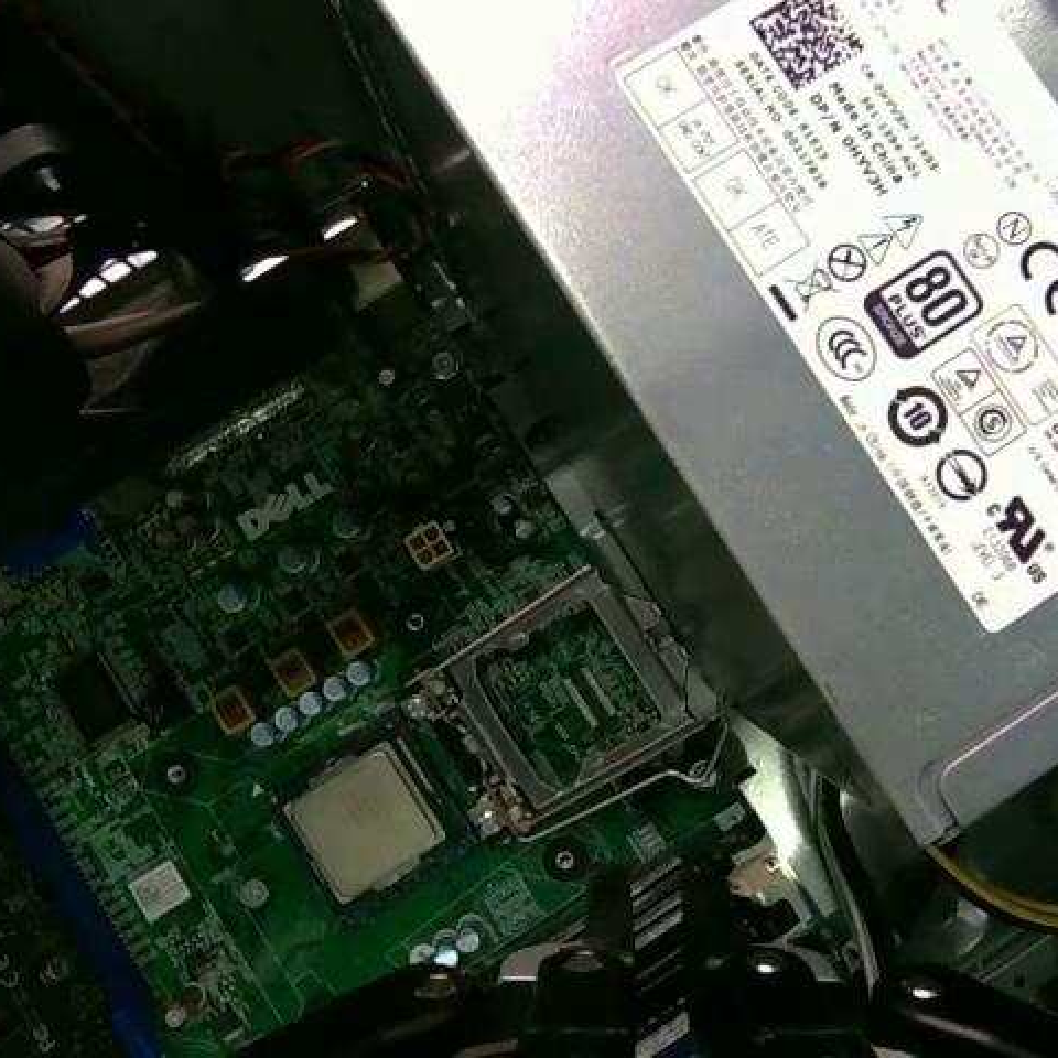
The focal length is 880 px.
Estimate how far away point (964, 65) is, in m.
0.101
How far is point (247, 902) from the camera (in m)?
0.227
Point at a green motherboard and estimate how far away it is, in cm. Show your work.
Location: (325, 695)
Edges: (68, 851), (595, 561)
Apparent span = sqrt((595 - 68)^2 + (851 - 561)^2) = 602 px
Actual span: about 16.0 cm
Distance = focal length * actual span / apparent span = 880 * 16.0 / 602 = 23.4 cm
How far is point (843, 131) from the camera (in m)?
0.100
